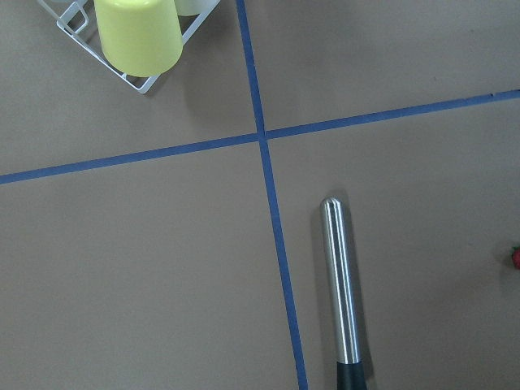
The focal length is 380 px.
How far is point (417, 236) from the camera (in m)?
0.417
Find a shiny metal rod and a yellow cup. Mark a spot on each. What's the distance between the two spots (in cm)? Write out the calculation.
Shiny metal rod: pixel (335, 236), depth ≈ 40.4 cm
Yellow cup: pixel (140, 30), depth ≈ 30.4 cm
Gap across the image ≈ 24.9 cm
Depth gap = 40.4 − 30.4 = 10.0 cm
Distance = √(gap across the image² + depth gap²) = √(24.9² + 10.0²) = 26.8 cm
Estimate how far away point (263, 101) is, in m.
0.434
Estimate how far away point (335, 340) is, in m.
0.404
